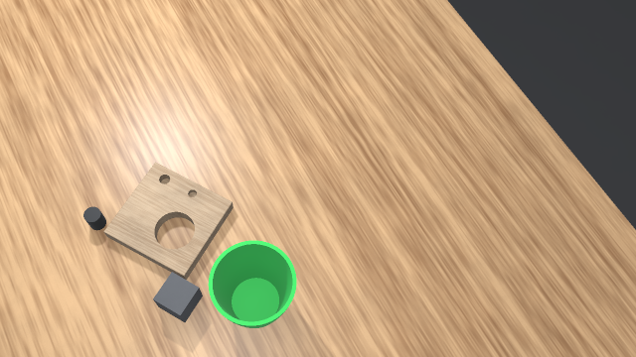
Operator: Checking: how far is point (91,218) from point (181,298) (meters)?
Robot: 0.138 metres.
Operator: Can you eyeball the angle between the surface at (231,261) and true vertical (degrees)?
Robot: 9 deg.
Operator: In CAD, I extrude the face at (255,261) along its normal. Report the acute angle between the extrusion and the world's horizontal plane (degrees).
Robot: 10 deg.
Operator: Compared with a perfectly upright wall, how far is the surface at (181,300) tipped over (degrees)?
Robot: 89 deg.
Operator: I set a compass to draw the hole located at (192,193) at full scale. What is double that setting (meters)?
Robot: 0.010 metres.
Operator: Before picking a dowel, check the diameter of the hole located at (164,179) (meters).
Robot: 0.012 metres.
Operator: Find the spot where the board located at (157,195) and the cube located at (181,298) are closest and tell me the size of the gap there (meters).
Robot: 0.005 metres.
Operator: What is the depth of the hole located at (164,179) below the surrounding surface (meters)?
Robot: 0.011 metres.
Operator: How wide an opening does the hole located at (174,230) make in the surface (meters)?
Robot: 0.044 metres.
